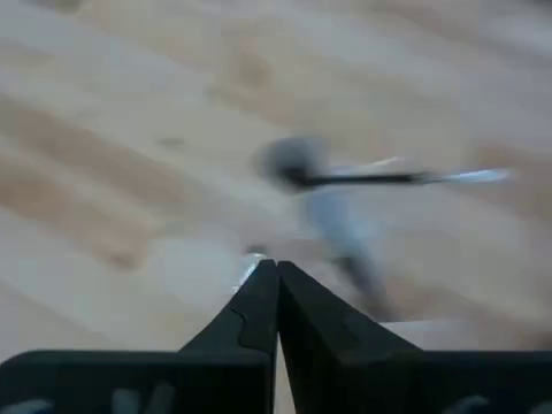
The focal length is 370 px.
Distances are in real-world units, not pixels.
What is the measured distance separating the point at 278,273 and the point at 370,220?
192mm

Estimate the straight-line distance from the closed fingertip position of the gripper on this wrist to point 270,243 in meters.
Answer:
0.152

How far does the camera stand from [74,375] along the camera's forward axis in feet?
0.111

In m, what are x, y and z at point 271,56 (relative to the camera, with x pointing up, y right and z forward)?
(0.129, -0.004, 0.323)

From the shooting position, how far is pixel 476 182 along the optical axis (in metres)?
0.294

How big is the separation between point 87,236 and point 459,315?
25.7cm

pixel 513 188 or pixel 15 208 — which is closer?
pixel 15 208

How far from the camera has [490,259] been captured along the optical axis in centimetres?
27.2

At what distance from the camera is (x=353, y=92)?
0.316 metres

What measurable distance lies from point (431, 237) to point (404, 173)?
52 mm

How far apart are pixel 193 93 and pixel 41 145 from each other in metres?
0.125

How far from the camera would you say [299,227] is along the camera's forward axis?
26.7cm

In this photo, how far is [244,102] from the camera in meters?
0.303

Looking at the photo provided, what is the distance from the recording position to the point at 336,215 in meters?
0.273

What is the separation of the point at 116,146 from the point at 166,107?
2.00 inches

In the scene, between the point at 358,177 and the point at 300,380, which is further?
the point at 358,177

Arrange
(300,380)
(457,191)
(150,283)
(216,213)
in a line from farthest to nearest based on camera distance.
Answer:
(457,191) → (216,213) → (150,283) → (300,380)

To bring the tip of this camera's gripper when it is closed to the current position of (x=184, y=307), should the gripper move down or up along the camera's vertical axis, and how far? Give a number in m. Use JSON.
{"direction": "down", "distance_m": 0.047}

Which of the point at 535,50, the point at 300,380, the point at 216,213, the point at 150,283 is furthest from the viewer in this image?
the point at 535,50

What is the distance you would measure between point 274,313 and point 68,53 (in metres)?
0.332

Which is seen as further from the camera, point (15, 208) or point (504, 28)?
point (504, 28)

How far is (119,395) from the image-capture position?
3.5cm

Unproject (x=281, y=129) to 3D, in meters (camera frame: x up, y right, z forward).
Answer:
(0.061, 0.003, 0.296)

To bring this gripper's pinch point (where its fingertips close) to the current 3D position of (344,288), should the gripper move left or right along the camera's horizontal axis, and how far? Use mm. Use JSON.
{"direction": "right", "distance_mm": 45}

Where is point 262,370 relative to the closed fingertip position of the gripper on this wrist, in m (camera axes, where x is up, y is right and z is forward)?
(0.003, -0.001, -0.074)

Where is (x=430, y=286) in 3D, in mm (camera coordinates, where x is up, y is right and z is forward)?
(-54, 103, 261)

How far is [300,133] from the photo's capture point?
0.973 ft
